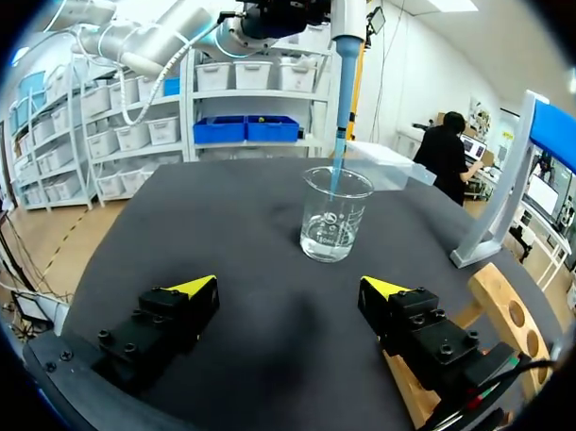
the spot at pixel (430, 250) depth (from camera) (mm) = 218
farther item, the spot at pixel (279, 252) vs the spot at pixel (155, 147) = spot at pixel (155, 147)
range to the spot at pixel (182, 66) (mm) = 1032
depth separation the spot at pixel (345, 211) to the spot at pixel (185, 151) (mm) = 1278
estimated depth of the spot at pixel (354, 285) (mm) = 176
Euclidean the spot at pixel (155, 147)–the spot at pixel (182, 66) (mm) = 717
